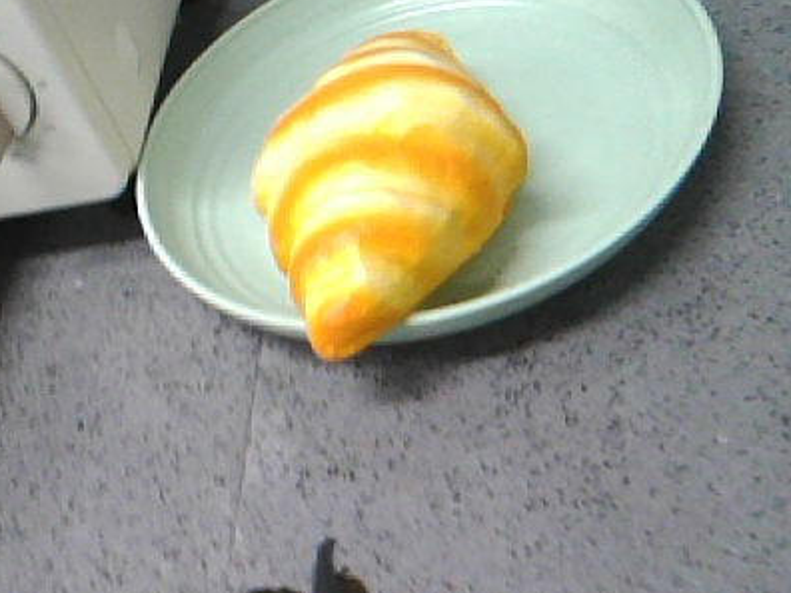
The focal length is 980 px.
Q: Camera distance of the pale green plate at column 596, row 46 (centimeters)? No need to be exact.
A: around 35 cm
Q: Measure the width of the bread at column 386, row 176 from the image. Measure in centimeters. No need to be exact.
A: around 8 cm
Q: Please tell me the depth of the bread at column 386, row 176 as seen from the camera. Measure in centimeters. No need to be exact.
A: around 27 cm
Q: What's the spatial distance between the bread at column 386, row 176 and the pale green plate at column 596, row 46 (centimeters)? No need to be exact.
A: around 13 cm
